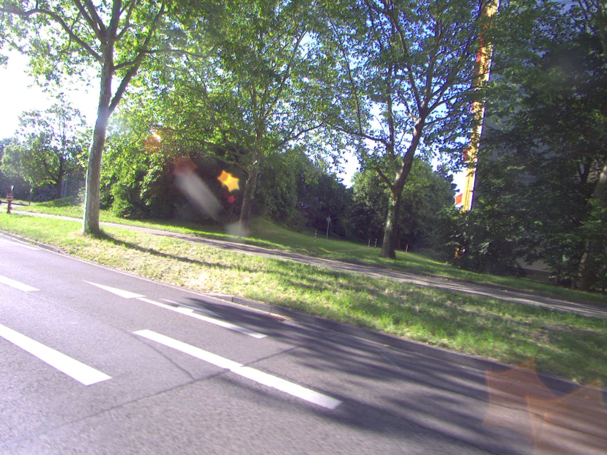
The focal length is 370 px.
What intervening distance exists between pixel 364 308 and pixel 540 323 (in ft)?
12.5

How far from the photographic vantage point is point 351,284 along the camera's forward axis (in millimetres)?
10479

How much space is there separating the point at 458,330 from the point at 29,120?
164 ft

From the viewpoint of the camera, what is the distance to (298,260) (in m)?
14.6

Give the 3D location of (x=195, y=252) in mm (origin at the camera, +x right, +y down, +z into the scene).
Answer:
(-4052, 902, 13840)

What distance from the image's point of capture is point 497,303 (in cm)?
982

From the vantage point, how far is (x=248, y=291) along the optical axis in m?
8.64

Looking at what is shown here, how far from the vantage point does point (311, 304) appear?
310 inches

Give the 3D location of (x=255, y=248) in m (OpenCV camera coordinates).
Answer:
(-2.28, 0.98, 17.66)

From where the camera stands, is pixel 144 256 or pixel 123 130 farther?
pixel 123 130

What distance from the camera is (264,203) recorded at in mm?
32353

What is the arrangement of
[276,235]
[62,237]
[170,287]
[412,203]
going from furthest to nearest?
1. [412,203]
2. [276,235]
3. [62,237]
4. [170,287]

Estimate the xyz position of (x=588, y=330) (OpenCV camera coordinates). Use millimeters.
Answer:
(5849, 2049, 8025)

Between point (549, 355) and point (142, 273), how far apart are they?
9.25 meters

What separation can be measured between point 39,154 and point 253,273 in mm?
42329

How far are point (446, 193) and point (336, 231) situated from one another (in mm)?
22113

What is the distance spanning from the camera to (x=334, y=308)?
7.78 m

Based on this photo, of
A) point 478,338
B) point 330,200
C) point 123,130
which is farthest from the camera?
point 330,200

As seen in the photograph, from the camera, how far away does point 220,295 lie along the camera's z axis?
826cm

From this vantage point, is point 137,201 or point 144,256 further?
point 137,201

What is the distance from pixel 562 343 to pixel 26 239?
16641 millimetres

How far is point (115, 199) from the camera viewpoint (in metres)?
28.6
